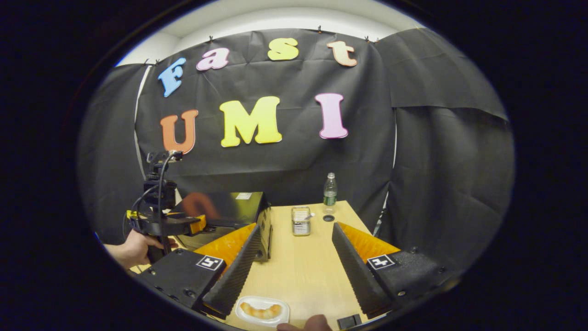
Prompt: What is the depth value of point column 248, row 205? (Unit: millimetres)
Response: 437 millimeters.

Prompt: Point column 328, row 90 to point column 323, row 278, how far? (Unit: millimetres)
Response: 987 millimeters.

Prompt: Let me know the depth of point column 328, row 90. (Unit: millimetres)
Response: 729 millimeters.

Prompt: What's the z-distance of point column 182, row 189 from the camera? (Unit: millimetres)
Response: 732 millimeters.

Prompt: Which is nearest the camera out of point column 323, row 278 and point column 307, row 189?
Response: Point column 323, row 278.

